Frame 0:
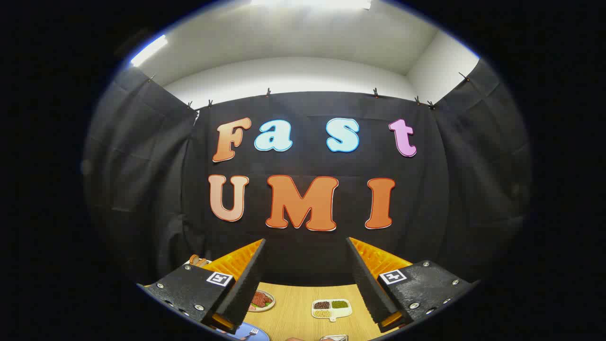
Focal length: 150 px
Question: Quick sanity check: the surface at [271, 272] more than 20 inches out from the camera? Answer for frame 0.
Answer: Yep

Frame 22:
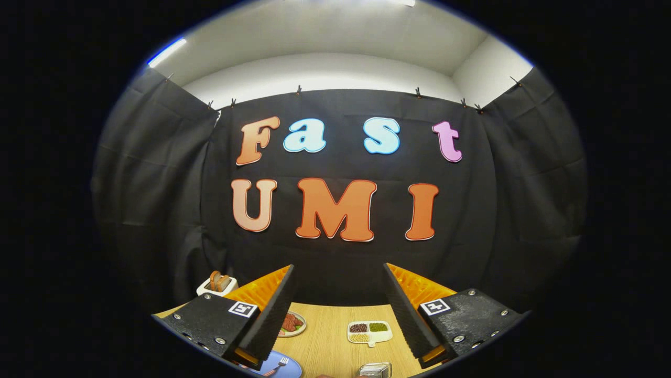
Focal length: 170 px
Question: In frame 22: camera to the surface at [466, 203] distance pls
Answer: 27.7 inches

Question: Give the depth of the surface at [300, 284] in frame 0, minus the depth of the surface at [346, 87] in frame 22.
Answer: -6.6 inches

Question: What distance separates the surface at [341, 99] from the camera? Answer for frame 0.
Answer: 31.8 inches

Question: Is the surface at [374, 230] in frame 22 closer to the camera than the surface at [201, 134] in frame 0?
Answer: Yep

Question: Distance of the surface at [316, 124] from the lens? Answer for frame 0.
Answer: 31.1 inches

